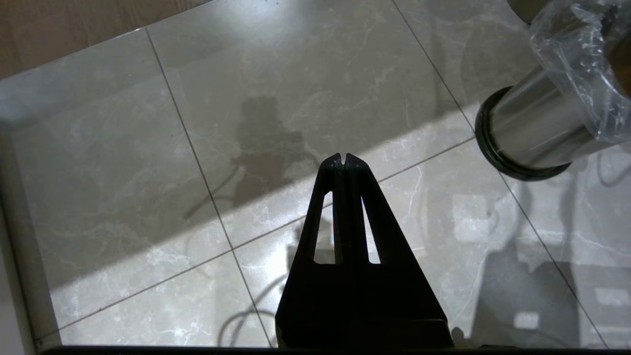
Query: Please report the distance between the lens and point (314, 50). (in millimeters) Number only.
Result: 812
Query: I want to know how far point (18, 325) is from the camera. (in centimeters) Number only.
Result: 56.7
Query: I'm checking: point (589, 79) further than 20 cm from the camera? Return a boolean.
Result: true
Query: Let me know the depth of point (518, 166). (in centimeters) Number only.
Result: 71.4
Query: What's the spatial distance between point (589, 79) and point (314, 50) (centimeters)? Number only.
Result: 56.2
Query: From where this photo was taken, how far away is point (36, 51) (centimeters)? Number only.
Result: 80.4
